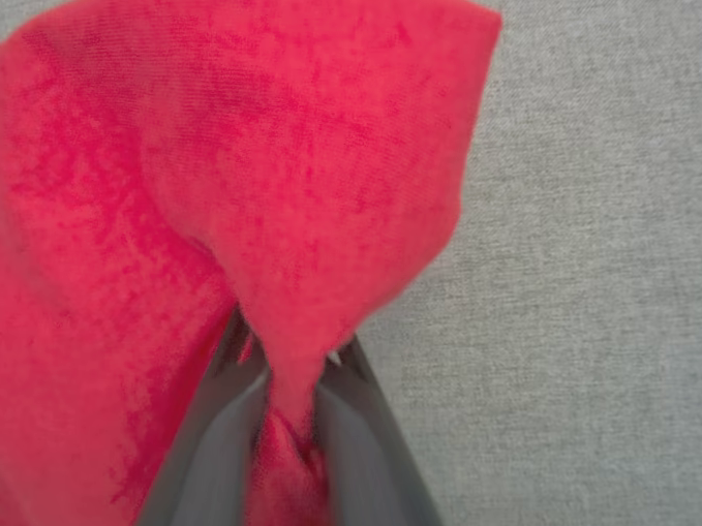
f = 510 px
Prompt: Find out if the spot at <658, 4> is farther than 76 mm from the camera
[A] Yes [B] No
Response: [A]

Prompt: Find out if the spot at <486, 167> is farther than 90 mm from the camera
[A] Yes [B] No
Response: [A]

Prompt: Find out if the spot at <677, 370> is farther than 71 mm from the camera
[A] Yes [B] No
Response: [A]

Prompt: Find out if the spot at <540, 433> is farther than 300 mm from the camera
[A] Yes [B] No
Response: [B]

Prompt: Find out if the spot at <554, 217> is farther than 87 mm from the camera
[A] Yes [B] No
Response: [A]

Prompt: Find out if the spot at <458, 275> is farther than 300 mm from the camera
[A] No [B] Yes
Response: [A]

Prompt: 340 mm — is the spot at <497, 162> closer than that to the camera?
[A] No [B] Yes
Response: [B]

